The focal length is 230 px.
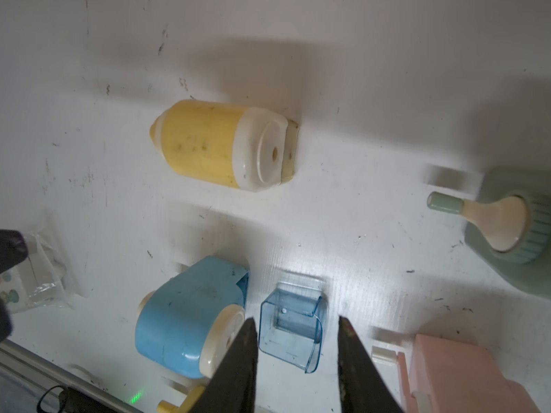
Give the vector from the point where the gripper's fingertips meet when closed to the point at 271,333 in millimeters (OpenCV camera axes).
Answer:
(-11, 68, 137)

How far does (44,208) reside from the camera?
0.31 meters

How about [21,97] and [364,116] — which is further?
[21,97]

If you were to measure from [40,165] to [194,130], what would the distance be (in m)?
0.29

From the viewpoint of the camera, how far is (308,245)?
20.7 cm

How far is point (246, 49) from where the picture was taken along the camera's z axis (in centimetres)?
19.4

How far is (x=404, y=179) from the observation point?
172 millimetres

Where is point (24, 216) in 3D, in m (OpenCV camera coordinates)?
(-0.318, 0.012, 0.321)

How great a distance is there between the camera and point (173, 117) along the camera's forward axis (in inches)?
5.48

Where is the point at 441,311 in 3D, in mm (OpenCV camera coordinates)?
(136, 81, 181)

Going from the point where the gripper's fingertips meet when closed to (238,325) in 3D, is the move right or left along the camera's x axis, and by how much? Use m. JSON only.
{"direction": "left", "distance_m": 0.037}

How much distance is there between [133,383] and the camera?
12.40 inches

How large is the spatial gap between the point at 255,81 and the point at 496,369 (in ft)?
0.89

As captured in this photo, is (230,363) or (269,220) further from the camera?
(269,220)

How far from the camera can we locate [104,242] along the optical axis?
0.28 meters

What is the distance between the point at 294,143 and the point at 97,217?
0.25 metres

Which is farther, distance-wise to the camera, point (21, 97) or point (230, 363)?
point (21, 97)

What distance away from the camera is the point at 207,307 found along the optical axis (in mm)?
180

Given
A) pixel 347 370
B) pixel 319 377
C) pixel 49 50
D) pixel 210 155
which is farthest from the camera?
pixel 49 50

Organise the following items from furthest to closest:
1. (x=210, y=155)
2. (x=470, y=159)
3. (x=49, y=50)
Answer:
(x=49, y=50)
(x=470, y=159)
(x=210, y=155)

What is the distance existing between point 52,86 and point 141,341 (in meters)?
0.27

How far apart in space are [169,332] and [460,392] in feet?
0.64

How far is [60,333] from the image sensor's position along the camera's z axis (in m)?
0.34

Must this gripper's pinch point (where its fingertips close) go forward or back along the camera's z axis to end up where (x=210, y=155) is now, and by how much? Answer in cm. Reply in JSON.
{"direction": "forward", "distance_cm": 3.5}

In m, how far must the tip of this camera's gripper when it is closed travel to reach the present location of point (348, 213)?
0.12

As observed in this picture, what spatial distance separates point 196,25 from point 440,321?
1.023 ft

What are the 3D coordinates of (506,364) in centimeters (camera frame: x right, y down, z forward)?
(18.5, 11.8, 17.2)
